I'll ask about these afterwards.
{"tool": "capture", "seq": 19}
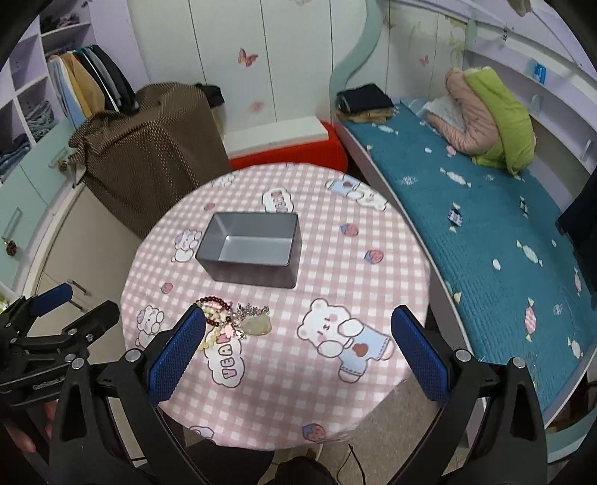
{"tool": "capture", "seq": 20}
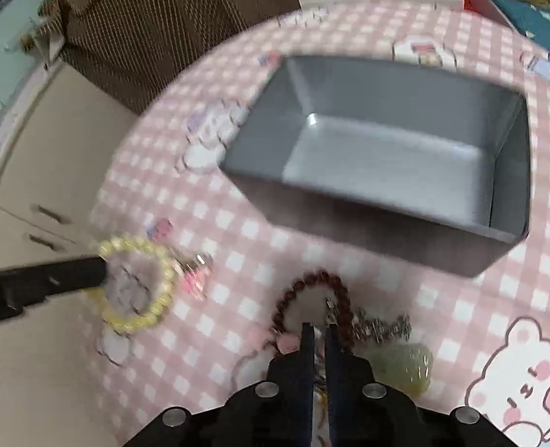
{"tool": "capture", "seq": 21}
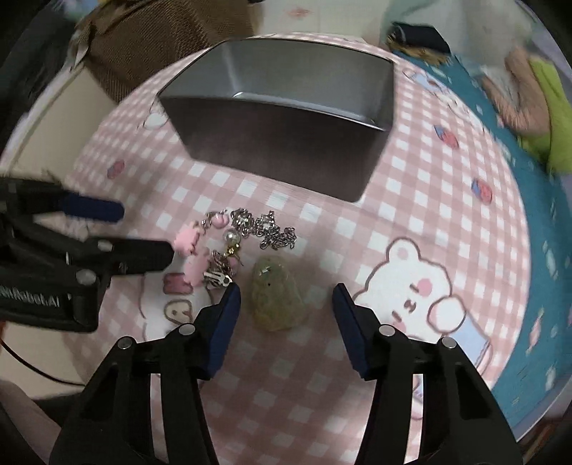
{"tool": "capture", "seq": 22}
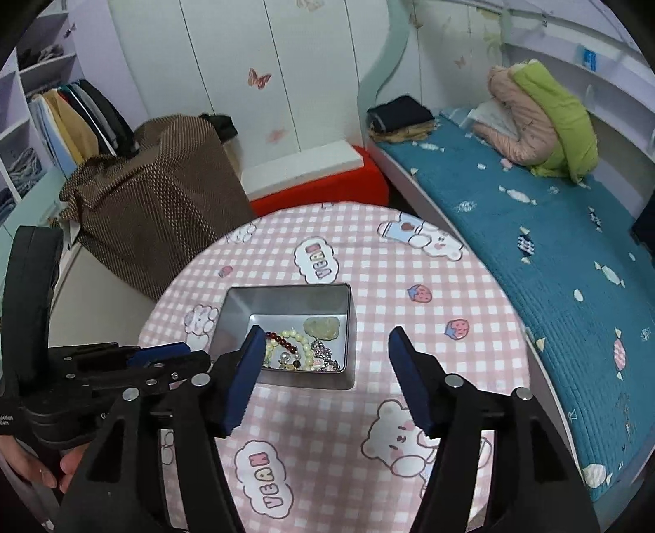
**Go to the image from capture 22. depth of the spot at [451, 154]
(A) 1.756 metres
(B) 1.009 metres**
(B)

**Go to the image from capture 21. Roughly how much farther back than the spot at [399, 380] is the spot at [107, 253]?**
0.021 metres

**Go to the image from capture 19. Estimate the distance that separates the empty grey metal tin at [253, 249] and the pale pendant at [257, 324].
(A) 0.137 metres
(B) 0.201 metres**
(A)

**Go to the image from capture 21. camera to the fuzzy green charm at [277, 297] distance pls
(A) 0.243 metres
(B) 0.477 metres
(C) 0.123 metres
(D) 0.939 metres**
(C)

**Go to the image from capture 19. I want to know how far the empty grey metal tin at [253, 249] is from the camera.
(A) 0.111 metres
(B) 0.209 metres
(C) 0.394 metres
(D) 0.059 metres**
(C)

